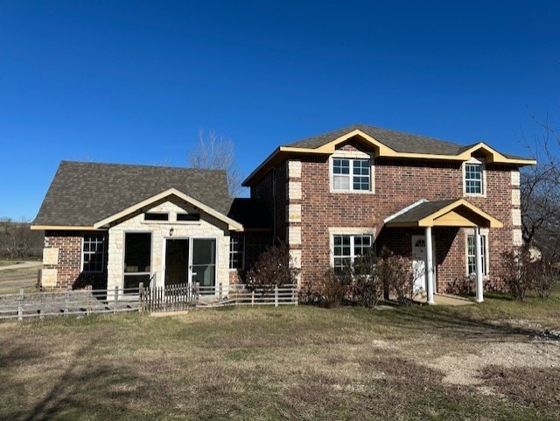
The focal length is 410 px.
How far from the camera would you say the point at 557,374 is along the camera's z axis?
686cm

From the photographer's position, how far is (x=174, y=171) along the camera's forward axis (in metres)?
20.5

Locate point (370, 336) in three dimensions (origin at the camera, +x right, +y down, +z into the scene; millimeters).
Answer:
(2155, 2999, 9695)

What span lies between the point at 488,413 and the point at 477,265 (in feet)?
33.7

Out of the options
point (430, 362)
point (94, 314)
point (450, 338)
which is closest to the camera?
point (430, 362)

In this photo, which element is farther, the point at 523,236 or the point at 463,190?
the point at 523,236

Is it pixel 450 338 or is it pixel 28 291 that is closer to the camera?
pixel 450 338

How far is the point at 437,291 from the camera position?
16.6 metres

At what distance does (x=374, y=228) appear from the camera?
52.4 feet

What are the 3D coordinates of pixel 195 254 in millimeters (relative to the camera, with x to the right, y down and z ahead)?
(-3091, 1602, 14914)

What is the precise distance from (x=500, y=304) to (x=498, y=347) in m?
6.46

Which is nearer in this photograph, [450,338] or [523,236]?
[450,338]

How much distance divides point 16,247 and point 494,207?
55.9m

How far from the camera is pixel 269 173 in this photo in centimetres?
1903

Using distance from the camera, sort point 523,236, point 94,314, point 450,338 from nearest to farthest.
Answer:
point 450,338
point 94,314
point 523,236

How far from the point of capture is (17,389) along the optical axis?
19.5 ft

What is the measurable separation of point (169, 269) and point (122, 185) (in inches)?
240

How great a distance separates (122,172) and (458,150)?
15.4 meters

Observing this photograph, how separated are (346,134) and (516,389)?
11090 millimetres

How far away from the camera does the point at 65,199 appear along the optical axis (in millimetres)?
17125

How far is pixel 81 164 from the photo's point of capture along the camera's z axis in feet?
63.7

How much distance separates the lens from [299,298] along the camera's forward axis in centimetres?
1504

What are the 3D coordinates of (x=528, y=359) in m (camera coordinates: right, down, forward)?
(4.75, 2.84, 7.78)
